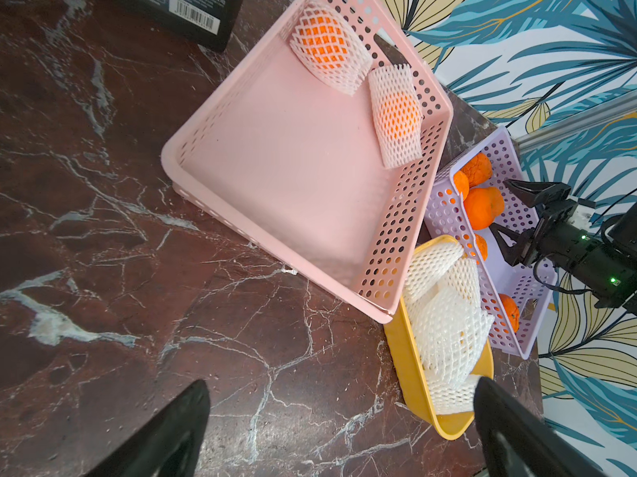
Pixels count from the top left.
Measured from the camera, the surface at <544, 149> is 72.8 centimetres away.
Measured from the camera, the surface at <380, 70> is 38.6 centimetres away.
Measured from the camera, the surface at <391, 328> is 35.8 centimetres away.
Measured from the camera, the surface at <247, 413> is 28.1 centimetres away.
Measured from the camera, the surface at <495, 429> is 7.8 centimetres away.
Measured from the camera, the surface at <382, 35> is 38.2 centimetres away.
